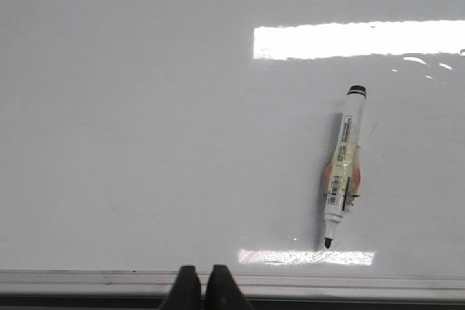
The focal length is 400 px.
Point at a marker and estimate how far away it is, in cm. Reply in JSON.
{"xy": [342, 173], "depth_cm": 32.1}
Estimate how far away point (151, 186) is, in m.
0.344
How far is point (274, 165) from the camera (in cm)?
34.8
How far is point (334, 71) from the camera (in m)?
0.370
